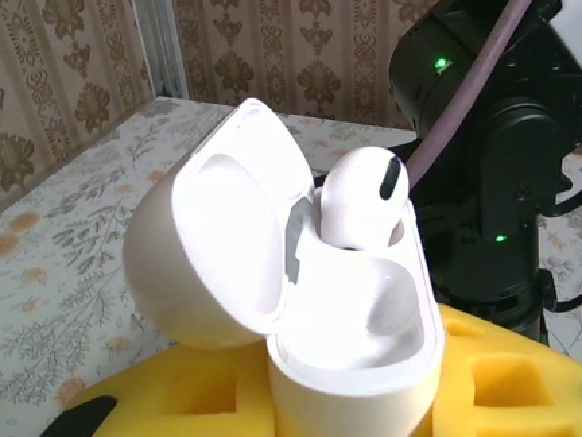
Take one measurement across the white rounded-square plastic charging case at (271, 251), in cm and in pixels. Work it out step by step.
True span: about 4.0 cm
Endpoints: (185, 157), (423, 417)
Apparent span = sqrt((423 - 185)^2 + (417 - 157)^2) = 352 px
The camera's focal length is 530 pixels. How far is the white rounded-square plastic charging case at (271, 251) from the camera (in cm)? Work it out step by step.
Depth = focal length * true span / apparent span = 530 * 4.0 / 352 = 6.0 cm
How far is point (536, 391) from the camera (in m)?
0.065
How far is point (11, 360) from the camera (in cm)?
40.5
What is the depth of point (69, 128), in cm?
69.1
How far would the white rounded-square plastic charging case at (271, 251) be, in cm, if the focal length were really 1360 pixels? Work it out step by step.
Depth = focal length * true span / apparent span = 1360 * 4.0 / 352 = 15.5 cm
